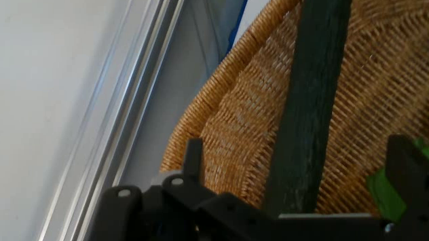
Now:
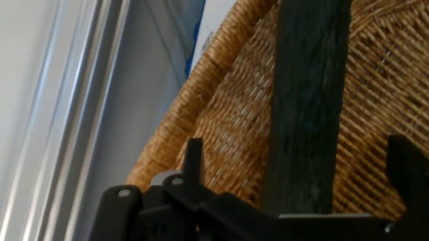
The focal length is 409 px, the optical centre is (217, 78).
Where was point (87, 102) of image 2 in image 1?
[145, 77]
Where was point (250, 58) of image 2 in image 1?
[278, 39]
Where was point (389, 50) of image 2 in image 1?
[381, 43]
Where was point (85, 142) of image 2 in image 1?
[139, 110]
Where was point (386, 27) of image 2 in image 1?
[380, 27]
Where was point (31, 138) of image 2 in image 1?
[99, 101]
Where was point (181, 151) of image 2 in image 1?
[224, 100]
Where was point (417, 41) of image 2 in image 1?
[401, 38]
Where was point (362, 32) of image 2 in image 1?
[362, 29]
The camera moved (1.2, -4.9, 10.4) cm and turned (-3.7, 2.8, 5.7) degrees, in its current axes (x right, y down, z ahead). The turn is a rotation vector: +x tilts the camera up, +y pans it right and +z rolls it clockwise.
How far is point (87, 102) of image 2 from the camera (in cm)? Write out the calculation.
In image 1: (145, 77)
Lens distortion: small
Corrected for the turn = (145, 77) rotated by (3.7, -2.8, -5.7) degrees = (123, 59)
Disparity in y = 59 - 102 = -43 px
Pixels from centre = 59 - 78 = -19 px
Depth = (focal length × move down - pixels from centre × move ahead) / disparity = (409 × (-4.9) - (-19) × 10.4) / (-43) = (-2004.1 - (-197.6)) / (-43) = -1806.5 / (-43) = 42.0 cm
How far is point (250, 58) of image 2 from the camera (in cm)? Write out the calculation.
In image 1: (278, 39)
Lens distortion: small
Corrected for the turn = (278, 39) rotated by (3.7, -2.8, -5.7) degrees = (253, 8)
Disparity in y = 8 - 58 = -50 px
Pixels from centre = 8 - 78 = -70 px
Depth = (focal length × move down - pixels from centre × move ahead) / disparity = (409 × (-4.9) - (-70) × 10.4) / (-50) = (-2004.1 - (-728)) / (-50) = -1276.1 / (-50) = 25.5 cm
